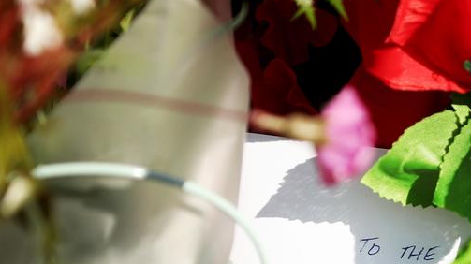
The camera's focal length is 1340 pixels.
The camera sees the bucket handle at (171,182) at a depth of 49 centimeters.
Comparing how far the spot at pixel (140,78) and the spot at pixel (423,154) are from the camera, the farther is the spot at pixel (423,154).
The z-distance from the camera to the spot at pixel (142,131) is 50 centimeters.
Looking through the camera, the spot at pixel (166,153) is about 51 centimeters away.
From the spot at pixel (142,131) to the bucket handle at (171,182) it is 2 centimeters.
